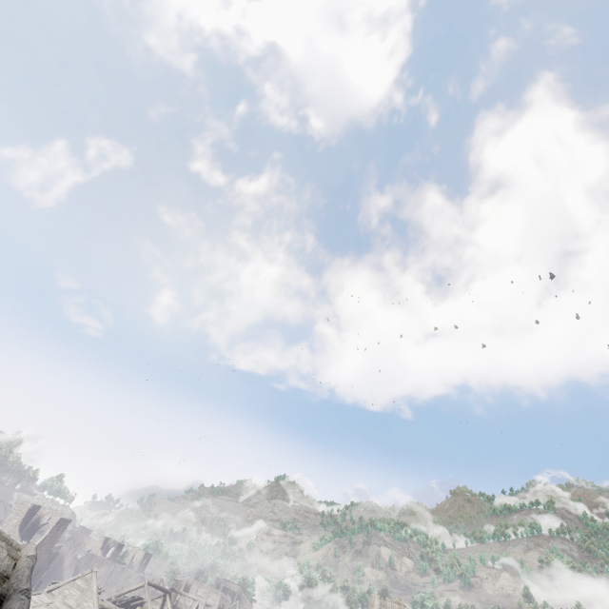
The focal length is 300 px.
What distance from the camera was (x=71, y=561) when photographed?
6359cm

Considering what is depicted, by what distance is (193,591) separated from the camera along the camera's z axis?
56.5 meters

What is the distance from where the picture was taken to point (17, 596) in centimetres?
739

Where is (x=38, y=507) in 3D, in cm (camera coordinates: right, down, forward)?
(-4310, 3292, 4934)

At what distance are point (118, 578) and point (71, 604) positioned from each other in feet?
184

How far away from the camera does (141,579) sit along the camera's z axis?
70.8 metres

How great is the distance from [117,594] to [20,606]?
147 ft

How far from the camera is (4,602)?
7.51 metres

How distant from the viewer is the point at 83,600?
29.9 metres

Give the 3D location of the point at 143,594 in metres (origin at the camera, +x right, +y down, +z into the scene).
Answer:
(-36.75, 66.01, 69.38)

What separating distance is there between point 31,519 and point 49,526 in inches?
125

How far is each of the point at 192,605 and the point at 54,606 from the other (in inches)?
1335

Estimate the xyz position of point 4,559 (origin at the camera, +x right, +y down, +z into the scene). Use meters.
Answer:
(-10.36, 8.78, 10.51)

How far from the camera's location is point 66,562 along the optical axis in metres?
63.3

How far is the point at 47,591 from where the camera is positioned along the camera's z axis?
103 ft

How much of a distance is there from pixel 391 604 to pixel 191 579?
5410 cm

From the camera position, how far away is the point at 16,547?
12.5 metres

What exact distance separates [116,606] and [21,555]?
3850cm
